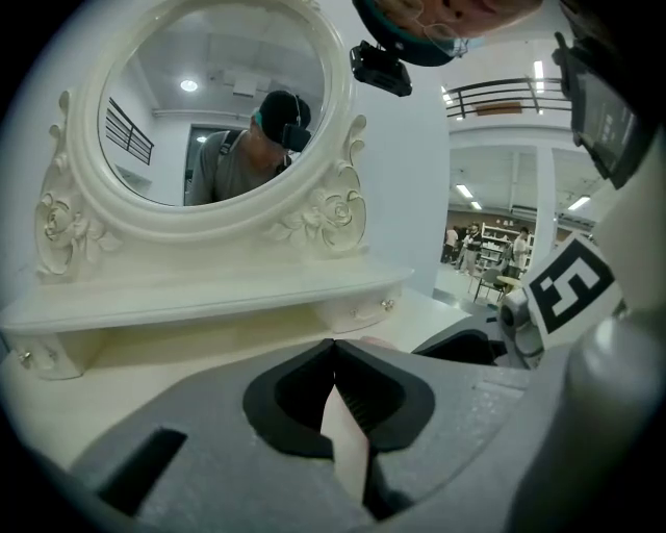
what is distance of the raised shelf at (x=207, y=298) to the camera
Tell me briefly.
Around 15.5 cm.
